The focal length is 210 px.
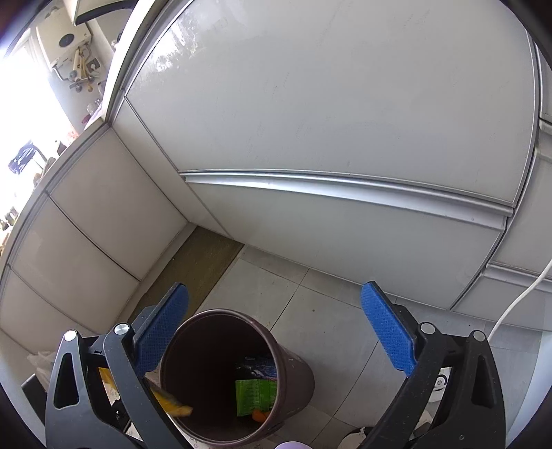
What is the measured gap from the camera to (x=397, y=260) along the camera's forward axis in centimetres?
31.5

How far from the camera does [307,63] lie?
15.9cm

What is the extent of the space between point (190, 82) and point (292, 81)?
18.2 cm

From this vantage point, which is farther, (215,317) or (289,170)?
(215,317)

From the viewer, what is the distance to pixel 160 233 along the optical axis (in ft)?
3.071

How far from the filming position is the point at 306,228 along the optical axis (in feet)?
1.349

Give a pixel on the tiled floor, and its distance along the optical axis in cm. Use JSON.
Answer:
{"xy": [310, 327], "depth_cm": 54.2}

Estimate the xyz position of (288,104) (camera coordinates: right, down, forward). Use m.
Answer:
(0.015, -0.137, 0.213)

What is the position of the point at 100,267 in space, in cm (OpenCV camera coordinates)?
(-79.3, 19.0, 70.9)

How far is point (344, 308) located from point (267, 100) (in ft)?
1.744

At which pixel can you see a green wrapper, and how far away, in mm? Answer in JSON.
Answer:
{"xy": [255, 394], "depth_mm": 379}

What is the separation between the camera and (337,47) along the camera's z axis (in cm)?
13.1

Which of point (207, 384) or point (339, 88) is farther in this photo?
point (207, 384)

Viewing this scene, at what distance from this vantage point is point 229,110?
0.270m

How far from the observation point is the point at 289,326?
1.867 ft

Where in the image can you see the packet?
(172,404)

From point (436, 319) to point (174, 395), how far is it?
2.049 ft

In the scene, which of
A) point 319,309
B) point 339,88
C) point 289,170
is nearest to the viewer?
point 339,88

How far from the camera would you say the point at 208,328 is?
0.377m

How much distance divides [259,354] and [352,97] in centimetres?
57.1
